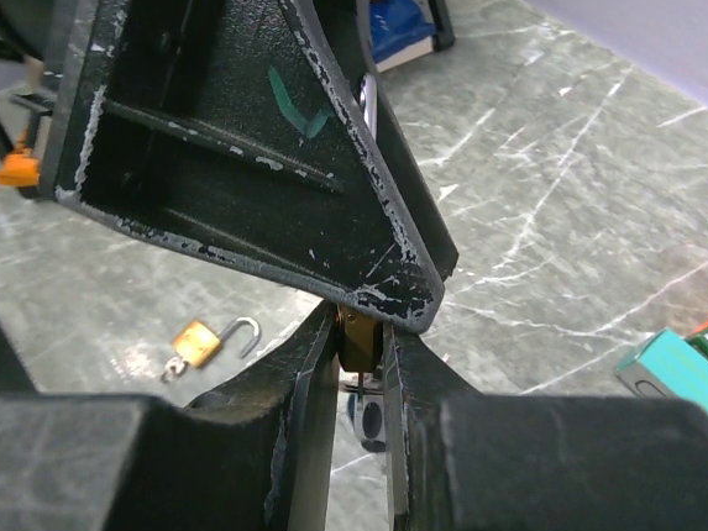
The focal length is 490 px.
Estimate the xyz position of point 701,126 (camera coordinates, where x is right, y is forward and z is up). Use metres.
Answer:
(0.380, 0.503, 0.152)

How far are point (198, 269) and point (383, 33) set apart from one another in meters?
0.313

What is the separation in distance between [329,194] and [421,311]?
3.4cm

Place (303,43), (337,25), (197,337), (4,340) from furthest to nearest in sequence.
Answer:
1. (4,340)
2. (197,337)
3. (337,25)
4. (303,43)

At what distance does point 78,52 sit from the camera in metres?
0.094

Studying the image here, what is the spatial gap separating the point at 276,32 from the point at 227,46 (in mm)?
11

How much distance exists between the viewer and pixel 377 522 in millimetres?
382

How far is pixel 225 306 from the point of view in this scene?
0.472m

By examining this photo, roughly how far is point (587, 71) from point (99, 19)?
591mm

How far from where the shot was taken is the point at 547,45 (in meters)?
0.573

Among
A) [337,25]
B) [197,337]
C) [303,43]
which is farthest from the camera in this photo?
[197,337]

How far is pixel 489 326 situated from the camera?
438 mm

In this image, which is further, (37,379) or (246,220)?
(37,379)

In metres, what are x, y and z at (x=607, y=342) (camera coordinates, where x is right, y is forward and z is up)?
(0.225, 0.420, -0.069)

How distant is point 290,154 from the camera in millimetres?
107

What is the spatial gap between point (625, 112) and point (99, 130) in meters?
0.570

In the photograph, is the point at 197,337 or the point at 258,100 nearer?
the point at 258,100

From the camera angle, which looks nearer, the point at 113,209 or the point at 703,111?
the point at 113,209

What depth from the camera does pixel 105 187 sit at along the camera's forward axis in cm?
10.6

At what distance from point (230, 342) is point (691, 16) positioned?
1.865ft

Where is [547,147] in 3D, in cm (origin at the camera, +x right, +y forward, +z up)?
(21.0, 51.1, 12.8)

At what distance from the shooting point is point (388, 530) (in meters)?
0.379

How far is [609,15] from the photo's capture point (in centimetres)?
54.2
